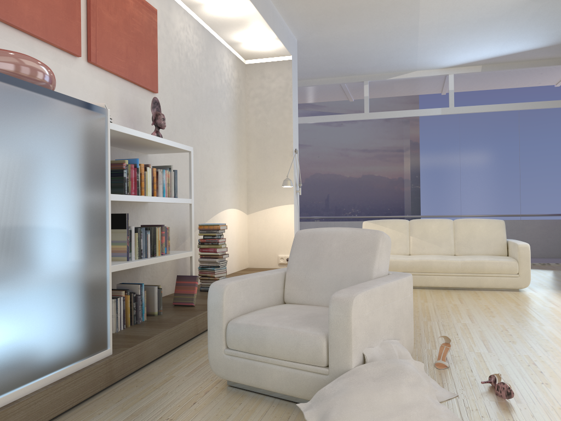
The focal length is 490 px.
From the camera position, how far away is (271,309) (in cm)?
286

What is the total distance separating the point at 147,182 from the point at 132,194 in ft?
0.74

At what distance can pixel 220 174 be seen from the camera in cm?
619

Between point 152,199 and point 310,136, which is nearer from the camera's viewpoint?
point 152,199

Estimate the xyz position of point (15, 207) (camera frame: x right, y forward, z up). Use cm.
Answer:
(-115, 210, 1)

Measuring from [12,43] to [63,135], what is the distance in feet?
3.37

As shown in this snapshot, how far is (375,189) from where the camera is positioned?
15.4 meters

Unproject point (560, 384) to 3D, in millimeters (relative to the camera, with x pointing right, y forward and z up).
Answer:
(1529, 2652, -949)

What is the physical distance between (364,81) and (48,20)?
274 inches

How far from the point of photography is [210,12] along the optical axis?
548 cm

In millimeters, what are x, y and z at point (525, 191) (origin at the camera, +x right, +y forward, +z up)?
(4326, 8592, 334)

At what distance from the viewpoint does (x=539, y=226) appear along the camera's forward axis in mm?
8529

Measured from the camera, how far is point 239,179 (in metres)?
6.86

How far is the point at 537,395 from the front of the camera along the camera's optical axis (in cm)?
250

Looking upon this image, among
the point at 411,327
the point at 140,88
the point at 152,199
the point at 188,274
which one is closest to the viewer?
the point at 411,327

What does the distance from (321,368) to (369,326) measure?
1.01 feet

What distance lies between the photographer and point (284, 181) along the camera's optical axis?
6379mm

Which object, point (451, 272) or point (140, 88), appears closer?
point (140, 88)

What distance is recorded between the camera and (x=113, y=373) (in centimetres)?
272

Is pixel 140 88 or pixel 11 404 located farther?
pixel 140 88

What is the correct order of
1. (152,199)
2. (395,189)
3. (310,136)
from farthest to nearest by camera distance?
(395,189), (310,136), (152,199)

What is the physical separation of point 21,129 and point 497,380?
265 centimetres

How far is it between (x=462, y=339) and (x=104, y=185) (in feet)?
8.95
